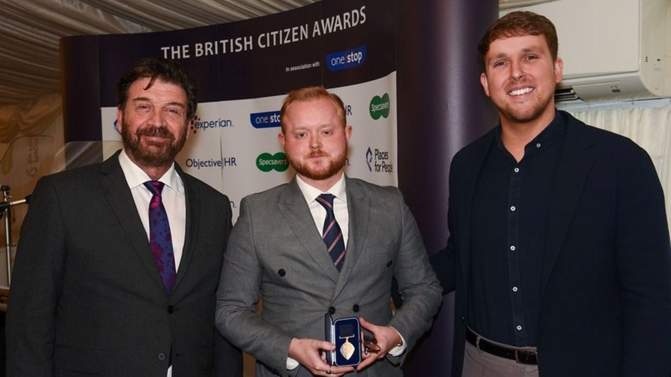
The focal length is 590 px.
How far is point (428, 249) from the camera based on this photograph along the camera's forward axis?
11.9ft

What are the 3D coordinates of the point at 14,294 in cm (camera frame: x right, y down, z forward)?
(-116, 38, 212)

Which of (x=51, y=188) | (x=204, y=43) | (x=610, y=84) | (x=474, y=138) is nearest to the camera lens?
(x=51, y=188)

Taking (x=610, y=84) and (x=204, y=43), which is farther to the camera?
(x=204, y=43)

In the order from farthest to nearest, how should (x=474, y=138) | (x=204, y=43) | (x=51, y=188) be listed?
(x=204, y=43) > (x=474, y=138) > (x=51, y=188)

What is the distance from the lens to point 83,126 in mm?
5766

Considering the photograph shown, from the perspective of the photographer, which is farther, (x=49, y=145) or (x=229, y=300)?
(x=49, y=145)

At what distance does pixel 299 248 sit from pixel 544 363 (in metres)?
0.97

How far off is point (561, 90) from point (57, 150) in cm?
434

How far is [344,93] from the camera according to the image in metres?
4.65

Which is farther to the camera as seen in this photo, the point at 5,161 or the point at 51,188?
the point at 5,161

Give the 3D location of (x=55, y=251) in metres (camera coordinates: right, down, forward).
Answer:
(-1.00, 0.23, 2.09)

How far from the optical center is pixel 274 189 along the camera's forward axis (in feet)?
7.78

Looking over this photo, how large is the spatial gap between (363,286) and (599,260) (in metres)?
0.85

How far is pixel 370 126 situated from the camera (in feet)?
14.5

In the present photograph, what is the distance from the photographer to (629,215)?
2.02 metres

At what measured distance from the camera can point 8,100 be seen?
10.8 metres

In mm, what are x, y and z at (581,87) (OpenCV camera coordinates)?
(1881, -775, 4492)

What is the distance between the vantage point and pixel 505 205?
7.47 feet

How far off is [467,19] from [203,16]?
345 cm

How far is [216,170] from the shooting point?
5723mm

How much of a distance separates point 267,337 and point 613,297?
4.11 feet

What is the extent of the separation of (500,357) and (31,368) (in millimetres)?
1696
